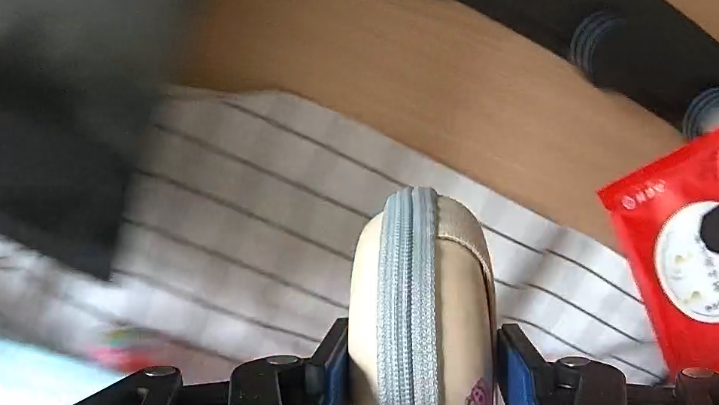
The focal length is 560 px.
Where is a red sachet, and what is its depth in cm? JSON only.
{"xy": [705, 260], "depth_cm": 21.8}
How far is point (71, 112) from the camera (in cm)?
25.5
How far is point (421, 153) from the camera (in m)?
0.429
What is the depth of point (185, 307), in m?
0.388
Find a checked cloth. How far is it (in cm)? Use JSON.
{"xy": [288, 185], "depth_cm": 42.5}
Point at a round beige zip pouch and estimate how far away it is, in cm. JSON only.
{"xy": [420, 343], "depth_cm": 11.5}
